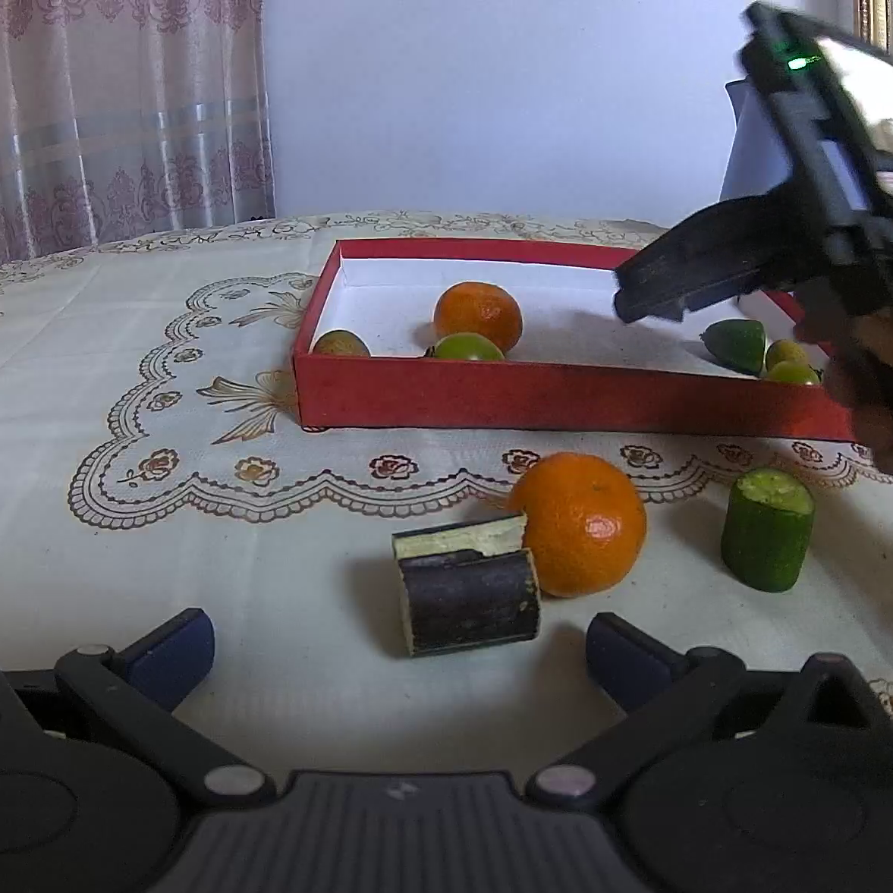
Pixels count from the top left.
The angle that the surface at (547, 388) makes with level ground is 84°.
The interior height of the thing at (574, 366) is 30 mm.
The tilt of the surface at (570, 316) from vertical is 87°.
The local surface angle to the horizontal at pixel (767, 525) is 79°.
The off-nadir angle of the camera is 55°.
